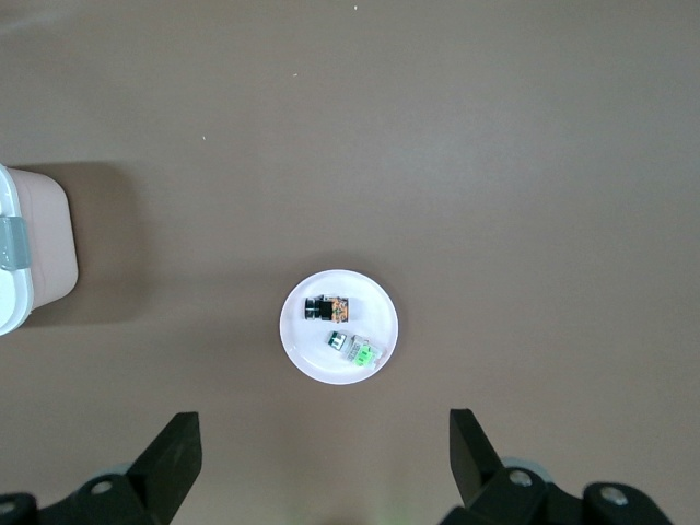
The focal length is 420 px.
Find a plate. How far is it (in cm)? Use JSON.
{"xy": [373, 322], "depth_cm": 66.3}
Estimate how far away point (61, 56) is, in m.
0.630
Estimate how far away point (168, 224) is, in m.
0.661
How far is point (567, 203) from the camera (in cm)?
63.4
